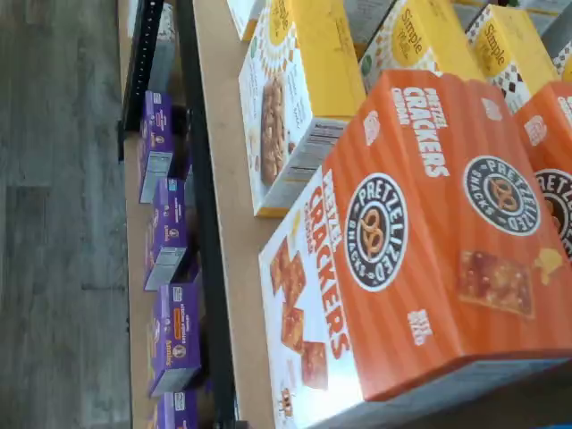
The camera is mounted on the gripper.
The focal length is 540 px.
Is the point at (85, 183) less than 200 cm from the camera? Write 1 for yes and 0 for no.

1

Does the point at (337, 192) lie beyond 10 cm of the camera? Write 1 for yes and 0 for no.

1

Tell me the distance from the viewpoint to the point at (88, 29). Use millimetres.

~1429 mm.

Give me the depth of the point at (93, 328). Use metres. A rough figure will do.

~1.06 m.

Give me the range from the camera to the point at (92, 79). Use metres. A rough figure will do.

~1.35 m.

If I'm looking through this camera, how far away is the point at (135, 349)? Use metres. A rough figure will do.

~1.01 m.

